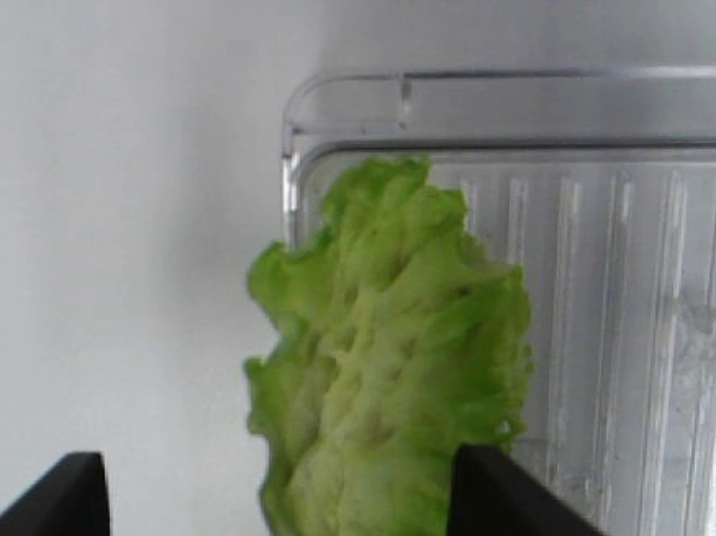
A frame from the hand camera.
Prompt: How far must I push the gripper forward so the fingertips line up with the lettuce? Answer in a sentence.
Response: The remaining forward travel before the fingers are even with the lettuce is 5.5 centimetres.

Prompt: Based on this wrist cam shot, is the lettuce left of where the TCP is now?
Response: no

